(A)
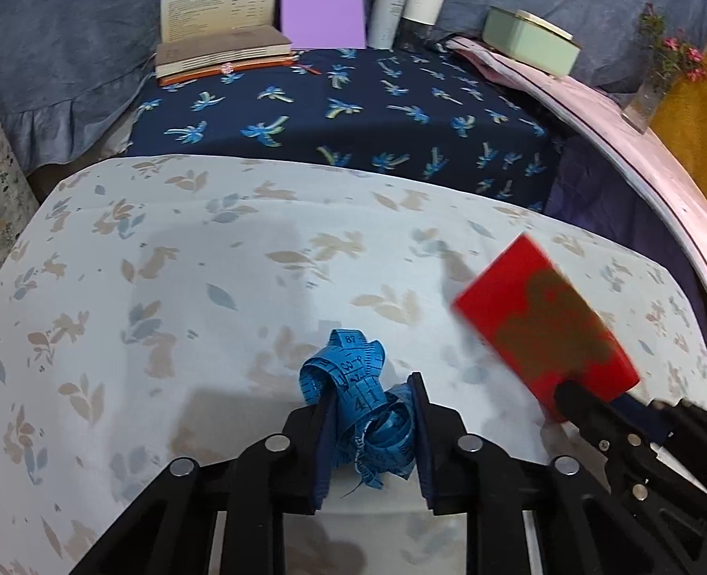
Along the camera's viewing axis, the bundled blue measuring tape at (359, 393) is 10.2 cm out.
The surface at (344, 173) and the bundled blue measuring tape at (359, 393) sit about 15.7 cm from each other.
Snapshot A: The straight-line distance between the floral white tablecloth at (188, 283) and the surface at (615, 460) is 21.2 cm.
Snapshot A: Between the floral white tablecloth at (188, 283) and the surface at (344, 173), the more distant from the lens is the surface at (344, 173).
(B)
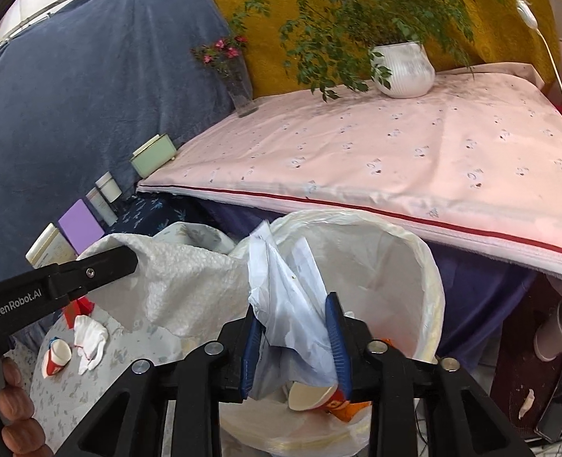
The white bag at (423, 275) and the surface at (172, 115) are 118.1 cm apart.
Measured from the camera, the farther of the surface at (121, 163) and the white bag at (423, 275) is the surface at (121, 163).
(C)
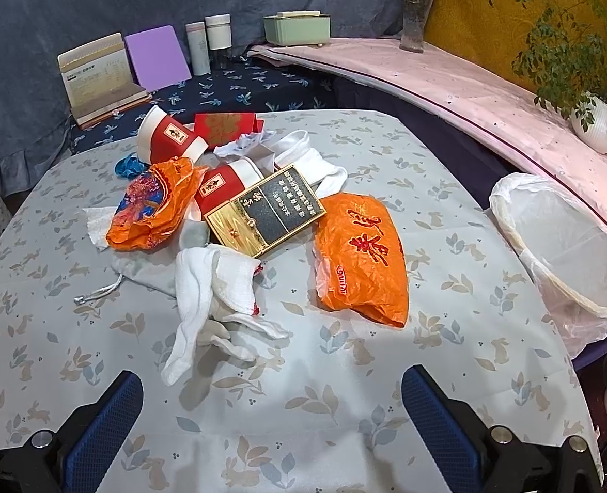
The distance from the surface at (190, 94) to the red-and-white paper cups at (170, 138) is 50.9 cm.
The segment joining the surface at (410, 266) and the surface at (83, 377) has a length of 29.1 cm.
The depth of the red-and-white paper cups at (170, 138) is 33.1 cm.
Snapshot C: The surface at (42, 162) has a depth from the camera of 68.2 cm.
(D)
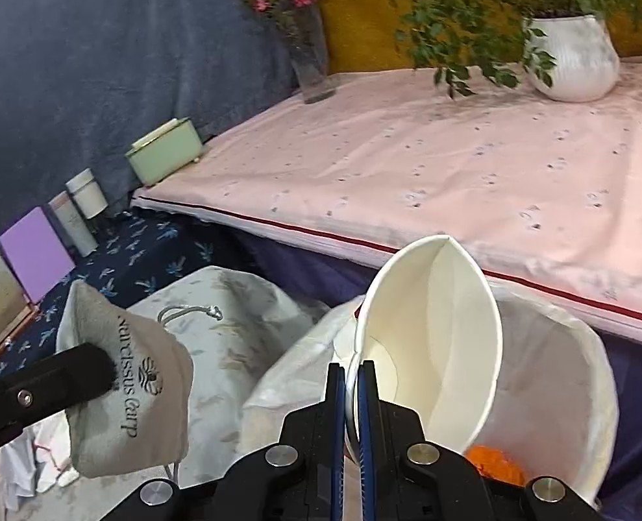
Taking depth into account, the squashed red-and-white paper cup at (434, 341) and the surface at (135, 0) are 118.6 cm apart.
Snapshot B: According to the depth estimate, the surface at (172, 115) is 99.4 cm from the camera.
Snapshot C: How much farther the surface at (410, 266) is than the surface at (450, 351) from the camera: 5.8 cm.
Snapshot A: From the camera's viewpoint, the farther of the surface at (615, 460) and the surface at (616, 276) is the surface at (616, 276).
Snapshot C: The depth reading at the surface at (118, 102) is 67.2 cm.
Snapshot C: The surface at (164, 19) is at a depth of 75.4 cm.
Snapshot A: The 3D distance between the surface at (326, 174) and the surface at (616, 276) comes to 24.3 cm.
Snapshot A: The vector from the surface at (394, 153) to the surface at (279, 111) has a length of 15.0 cm.
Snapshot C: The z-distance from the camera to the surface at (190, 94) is 73.4 cm.
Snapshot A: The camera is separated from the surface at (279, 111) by 30.9 cm.
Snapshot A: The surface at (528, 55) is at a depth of 46.7 cm.
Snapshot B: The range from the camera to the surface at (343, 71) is 46.6 cm.
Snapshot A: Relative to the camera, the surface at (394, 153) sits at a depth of 37.6 cm.
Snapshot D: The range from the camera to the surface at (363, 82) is 109.6 cm.
